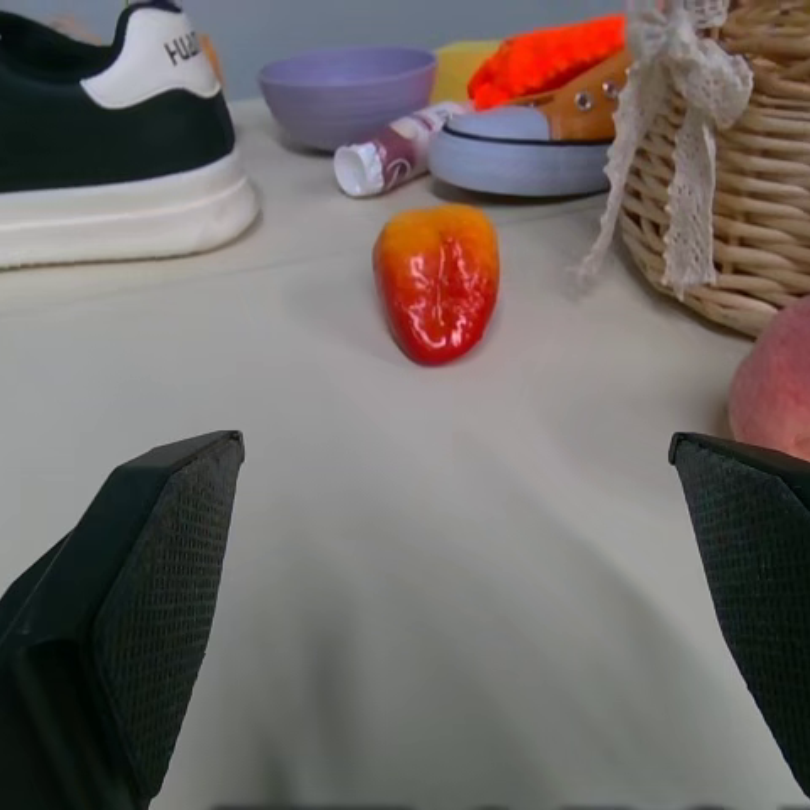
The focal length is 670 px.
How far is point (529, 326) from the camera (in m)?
0.280
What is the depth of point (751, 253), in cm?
24.1
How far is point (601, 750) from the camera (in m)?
0.137
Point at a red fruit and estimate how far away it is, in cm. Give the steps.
Location: (437, 253)
Edge pixels: (427, 210), (453, 358)
Apparent size = √((453 - 427)² + (358 - 210)²) = 150 px
Physical size ≈ 6.2 cm
Distance from the camera = focal length · physical size / apparent size = 670 · 6.2 / 150 = 27.7 cm
